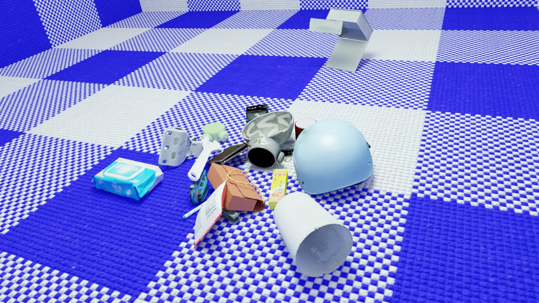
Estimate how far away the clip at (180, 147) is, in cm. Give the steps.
Edges: (160, 148), (203, 148)
Physical size across the view: about 13.8 cm
Size in the image = 203 - 160 = 43 px
Focal length: about 390 px
Distance from the camera = focal length * physical size / size in the image = 390 * 13.8 / 43 = 125.2 cm
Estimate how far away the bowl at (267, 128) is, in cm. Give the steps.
Edges: (242, 129), (292, 129)
Physical size across the view: about 16.4 cm
Size in the image = 292 - 242 = 50 px
Distance from the camera = focal length * physical size / size in the image = 390 * 16.4 / 50 = 127.9 cm
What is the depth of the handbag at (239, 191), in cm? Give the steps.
Edges: (215, 163), (249, 211)
Physical size across the view: about 16.0 cm
Size in the image = sqrt((249 - 215)^2 + (211 - 163)^2) = 59 px
Distance from the camera = focal length * physical size / size in the image = 390 * 16.0 / 59 = 105.8 cm
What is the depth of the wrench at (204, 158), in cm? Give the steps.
Edges: (215, 140), (189, 178)
Physical size across the view: about 13.9 cm
Size in the image = sqrt((215 - 189)^2 + (178 - 140)^2) = 46 px
Distance from the camera = focal length * physical size / size in the image = 390 * 13.9 / 46 = 117.8 cm
